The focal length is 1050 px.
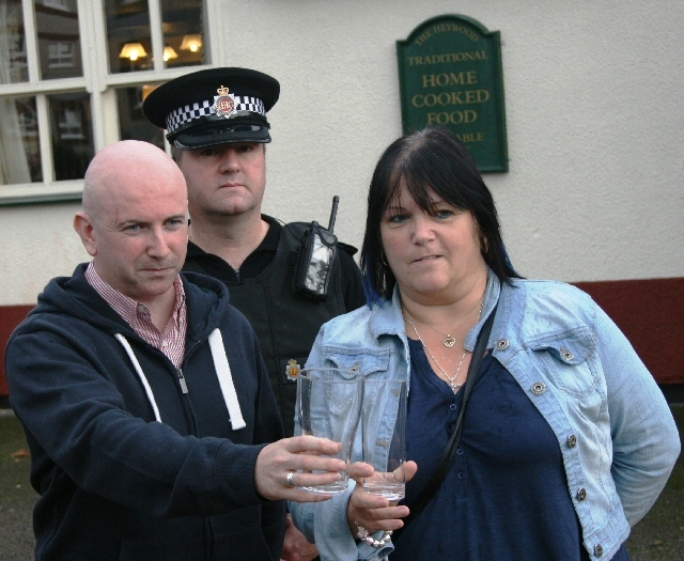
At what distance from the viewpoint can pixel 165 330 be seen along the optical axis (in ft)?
8.00

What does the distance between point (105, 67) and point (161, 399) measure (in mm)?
5380

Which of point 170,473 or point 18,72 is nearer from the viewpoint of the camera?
point 170,473

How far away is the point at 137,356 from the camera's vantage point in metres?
2.36

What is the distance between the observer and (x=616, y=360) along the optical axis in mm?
2559

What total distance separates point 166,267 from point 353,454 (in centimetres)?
61

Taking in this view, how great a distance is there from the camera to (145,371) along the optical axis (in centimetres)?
235

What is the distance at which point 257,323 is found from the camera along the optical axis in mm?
3199

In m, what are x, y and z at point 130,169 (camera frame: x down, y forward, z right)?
(-0.24, 2.29, -0.46)

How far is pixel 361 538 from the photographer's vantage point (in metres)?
2.38

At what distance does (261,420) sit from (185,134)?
3.75 ft

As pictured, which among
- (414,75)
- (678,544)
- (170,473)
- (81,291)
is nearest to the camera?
(170,473)

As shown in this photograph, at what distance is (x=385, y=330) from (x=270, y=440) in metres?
0.42

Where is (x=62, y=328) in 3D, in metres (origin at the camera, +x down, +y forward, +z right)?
(0.10, 2.27, -0.61)

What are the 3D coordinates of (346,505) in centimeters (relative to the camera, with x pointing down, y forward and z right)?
(51, 236, 1)

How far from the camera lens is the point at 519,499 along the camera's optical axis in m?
2.39

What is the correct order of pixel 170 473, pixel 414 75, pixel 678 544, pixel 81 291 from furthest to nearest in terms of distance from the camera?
pixel 414 75 > pixel 678 544 > pixel 81 291 > pixel 170 473

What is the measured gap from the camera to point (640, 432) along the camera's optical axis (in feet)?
8.45

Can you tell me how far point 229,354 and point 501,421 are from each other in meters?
0.67

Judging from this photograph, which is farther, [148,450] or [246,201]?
[246,201]

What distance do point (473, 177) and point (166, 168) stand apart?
766 millimetres

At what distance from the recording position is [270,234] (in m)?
3.41

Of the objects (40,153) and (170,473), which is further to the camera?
(40,153)
